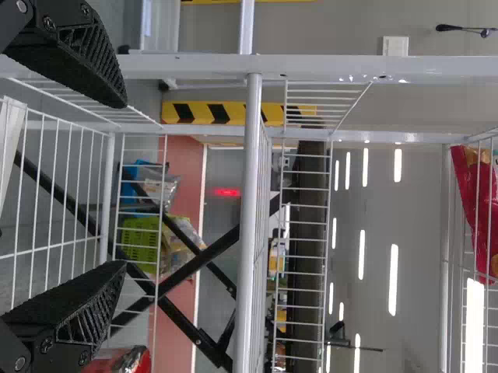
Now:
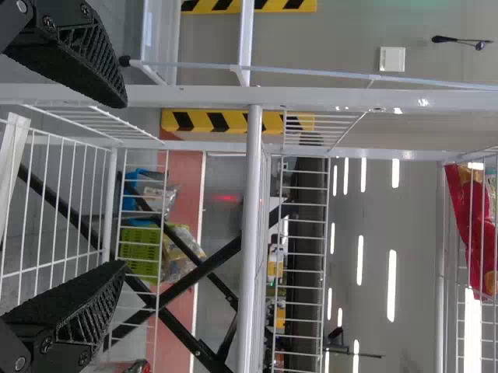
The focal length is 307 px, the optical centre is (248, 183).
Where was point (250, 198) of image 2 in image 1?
[249, 171]
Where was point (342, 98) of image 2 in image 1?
[346, 67]
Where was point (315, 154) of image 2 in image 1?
[317, 137]
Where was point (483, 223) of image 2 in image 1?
[490, 205]
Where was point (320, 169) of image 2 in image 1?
[322, 153]
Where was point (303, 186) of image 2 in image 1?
[304, 170]
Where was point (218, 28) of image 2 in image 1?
[218, 18]
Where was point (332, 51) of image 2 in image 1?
[334, 41]
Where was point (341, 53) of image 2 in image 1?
[344, 43]
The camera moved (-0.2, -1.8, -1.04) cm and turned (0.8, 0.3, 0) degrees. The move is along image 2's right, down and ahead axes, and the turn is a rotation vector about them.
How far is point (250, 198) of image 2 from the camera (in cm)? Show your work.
Match in image 1: (249, 171)
Lens distortion: small
Without the rotation = (249, 171) rotated by (-0.8, -0.3, 0) degrees = (247, 175)
Parallax in y = 175 - 198 = -23 px
Pixels from centre = 175 - 183 = -8 px
Depth = (focal length · move down - pixels from centre · move ahead) / parallax = (307 · (-1.8) - (-8) · (-1.04)) / (-23) = (-552.6 - 8.32) / (-23) = -560.92 / (-23) = 24.4 cm
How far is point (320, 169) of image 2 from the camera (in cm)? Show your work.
Match in image 1: (322, 153)
Lens distortion: small
Without the rotation = (322, 153) rotated by (-0.8, -0.3, 0) degrees = (320, 157)
Parallax in y = 157 - 169 = -12 px
Pixels from centre = 157 - 183 = -26 px
Depth = (focal length · move down - pixels from centre · move ahead) / parallax = (307 · (-1.8) - (-26) · (-1.04)) / (-12) = (-552.6 - 27.04) / (-12) = -579.64 / (-12) = 48.3 cm
